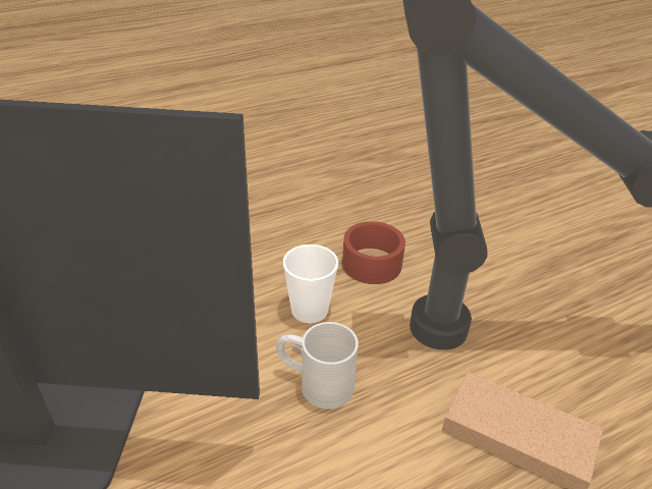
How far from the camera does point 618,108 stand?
1394 mm

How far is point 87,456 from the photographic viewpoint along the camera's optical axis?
0.668 metres

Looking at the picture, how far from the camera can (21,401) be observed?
0.628m

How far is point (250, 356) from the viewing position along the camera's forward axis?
0.599 meters

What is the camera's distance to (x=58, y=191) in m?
0.489

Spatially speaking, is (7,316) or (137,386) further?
(137,386)

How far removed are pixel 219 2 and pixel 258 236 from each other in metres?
1.170

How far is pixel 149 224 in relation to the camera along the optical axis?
504 millimetres

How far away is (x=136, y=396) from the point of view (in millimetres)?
731

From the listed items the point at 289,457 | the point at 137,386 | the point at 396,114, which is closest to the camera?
the point at 137,386

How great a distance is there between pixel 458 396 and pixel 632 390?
0.234 metres

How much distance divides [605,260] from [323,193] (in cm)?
47.8

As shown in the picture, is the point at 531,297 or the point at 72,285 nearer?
the point at 72,285

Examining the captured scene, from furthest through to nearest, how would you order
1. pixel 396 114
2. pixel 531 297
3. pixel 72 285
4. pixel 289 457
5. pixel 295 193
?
pixel 396 114 > pixel 295 193 > pixel 531 297 > pixel 289 457 > pixel 72 285

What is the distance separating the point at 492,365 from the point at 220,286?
41.8 cm

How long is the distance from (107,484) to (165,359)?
16.0 centimetres

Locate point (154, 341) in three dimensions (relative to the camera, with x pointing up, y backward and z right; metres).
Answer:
(-0.094, -0.596, -0.167)

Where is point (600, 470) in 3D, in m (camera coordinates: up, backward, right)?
(-0.252, -0.685, 0.306)

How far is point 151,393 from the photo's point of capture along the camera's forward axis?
0.747m

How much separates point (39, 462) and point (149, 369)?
173 millimetres

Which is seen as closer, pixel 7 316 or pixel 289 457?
pixel 7 316

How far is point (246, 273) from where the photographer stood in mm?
531

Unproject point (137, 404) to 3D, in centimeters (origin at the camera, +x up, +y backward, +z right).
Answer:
(-18.9, -72.3, -22.3)
